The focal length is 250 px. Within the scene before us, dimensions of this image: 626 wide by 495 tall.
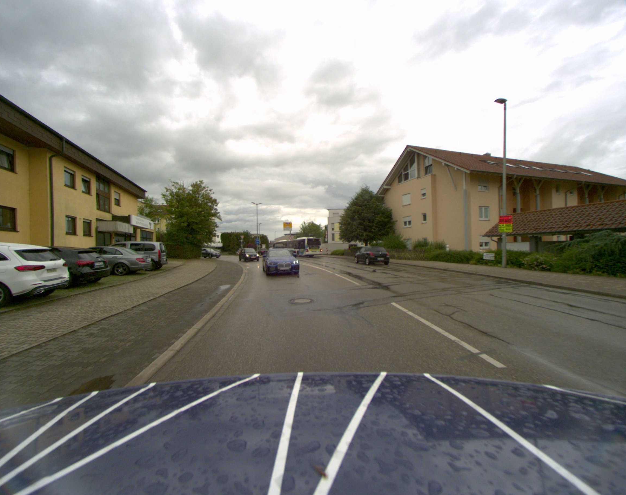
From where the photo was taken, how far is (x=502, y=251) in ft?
51.8

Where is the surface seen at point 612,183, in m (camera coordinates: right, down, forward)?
(33.93, -7.25, 29.76)

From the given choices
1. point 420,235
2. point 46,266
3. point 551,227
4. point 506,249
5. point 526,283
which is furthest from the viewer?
point 420,235

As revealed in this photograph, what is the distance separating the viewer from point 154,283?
10.9 metres

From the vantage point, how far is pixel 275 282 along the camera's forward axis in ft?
36.9

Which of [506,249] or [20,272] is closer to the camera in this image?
[20,272]

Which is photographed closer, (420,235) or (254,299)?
(254,299)

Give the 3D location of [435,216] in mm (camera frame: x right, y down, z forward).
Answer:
(13149, -3332, 27392)

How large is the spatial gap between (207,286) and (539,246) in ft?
60.3

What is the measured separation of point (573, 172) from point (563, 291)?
116 feet

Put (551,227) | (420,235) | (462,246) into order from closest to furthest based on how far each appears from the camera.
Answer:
(551,227), (462,246), (420,235)

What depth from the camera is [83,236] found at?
15.2 metres

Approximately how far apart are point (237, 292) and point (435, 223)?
24.6m

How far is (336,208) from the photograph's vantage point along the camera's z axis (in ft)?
228

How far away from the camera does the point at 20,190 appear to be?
1139 cm

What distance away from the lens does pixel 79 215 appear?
14607 millimetres

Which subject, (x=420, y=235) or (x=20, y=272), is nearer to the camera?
(x=20, y=272)

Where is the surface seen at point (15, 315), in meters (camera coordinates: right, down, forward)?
(-7.06, 1.60, 5.46)

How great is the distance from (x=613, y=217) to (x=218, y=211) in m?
35.1

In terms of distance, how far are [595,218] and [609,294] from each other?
8.60 meters

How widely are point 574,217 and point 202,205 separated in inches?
1324

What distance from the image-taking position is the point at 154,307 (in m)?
6.69

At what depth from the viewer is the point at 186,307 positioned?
22.5ft
